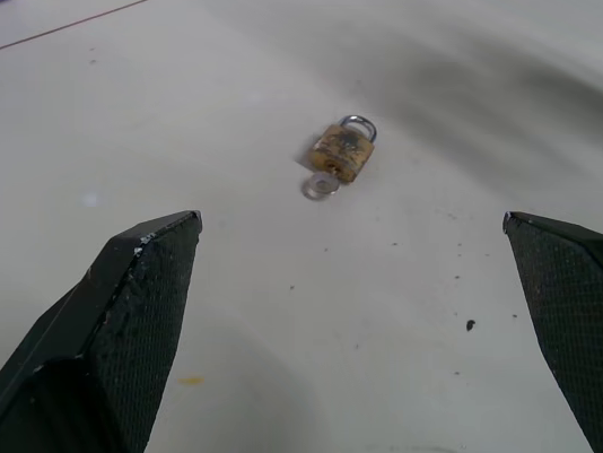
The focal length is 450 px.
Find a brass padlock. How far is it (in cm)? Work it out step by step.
Location: (341, 151)
Opposite edges: (324, 132), (366, 161)
Size in the image = √((366 − 324)² + (161 − 132)²) = 51 px
Physical size ≈ 2.3 cm
Distance = focal length × physical size ÷ size in the image = 450 × 2.3 ÷ 51 = 20.3 cm
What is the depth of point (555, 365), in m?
0.082
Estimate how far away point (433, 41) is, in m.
0.290
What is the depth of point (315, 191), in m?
0.187
